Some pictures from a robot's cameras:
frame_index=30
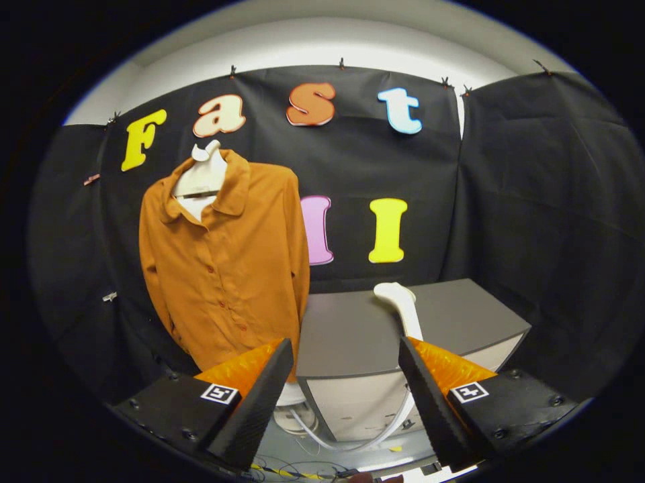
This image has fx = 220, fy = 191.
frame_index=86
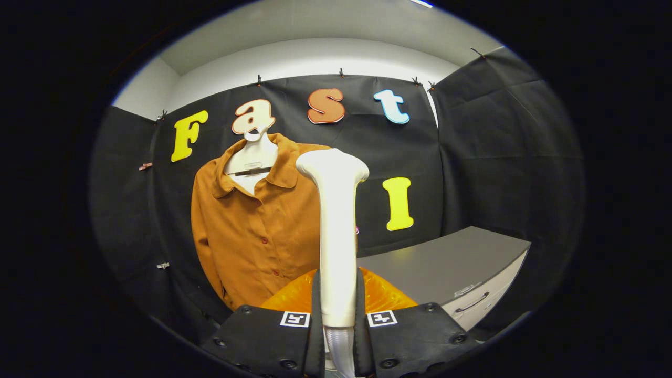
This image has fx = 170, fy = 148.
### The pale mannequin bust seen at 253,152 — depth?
Around 38.0 centimetres

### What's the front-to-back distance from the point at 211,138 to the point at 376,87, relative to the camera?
Around 13.2 centimetres

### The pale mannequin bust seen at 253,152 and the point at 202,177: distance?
Around 16.9 centimetres

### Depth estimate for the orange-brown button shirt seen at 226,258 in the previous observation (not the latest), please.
Around 43.3 centimetres

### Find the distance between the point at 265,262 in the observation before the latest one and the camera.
Around 43.7 centimetres

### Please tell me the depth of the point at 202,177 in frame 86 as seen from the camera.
Around 34.8 centimetres

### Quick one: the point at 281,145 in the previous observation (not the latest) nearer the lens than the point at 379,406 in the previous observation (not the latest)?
No

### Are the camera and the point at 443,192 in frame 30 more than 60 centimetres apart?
Yes

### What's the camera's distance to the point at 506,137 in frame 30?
Around 54.0 centimetres

